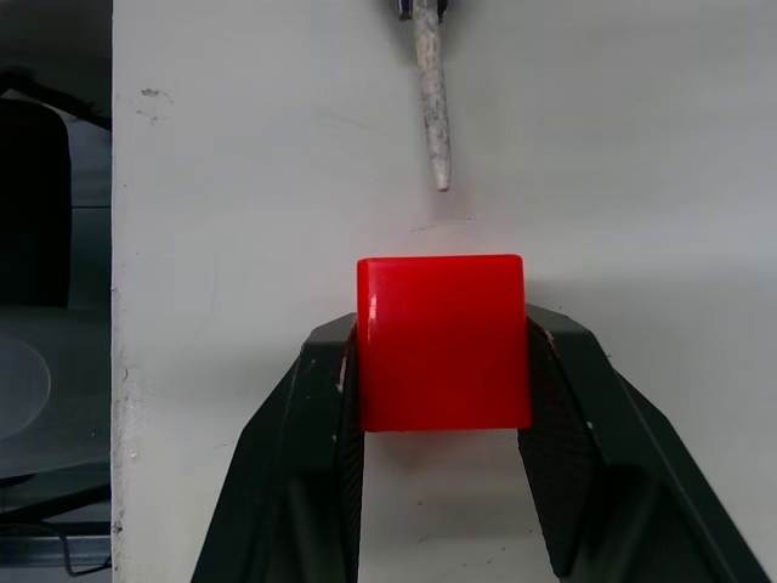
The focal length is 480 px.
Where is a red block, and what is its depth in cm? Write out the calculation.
Location: (441, 328)
Opposite edges: (441, 256), (445, 429)
Size in the image = √((445 − 441)² + (429 − 256)²) = 173 px
Real size ≈ 2.9 cm
Depth = focal length × real size ÷ size in the image = 480 × 2.9 ÷ 173 = 8.0 cm
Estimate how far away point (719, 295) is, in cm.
10.0
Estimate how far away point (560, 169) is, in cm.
10.5
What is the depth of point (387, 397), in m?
0.080
